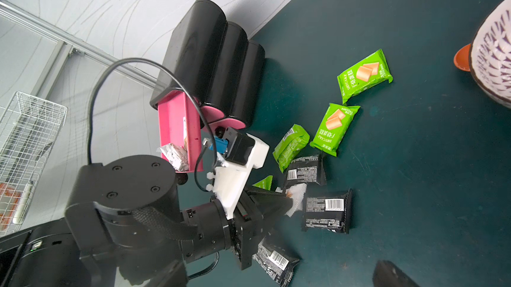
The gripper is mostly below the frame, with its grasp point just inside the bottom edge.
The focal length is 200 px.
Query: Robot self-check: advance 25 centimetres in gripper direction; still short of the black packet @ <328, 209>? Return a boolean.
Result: false
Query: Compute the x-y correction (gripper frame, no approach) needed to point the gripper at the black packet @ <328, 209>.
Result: 7 centimetres to the right and 9 centimetres down.
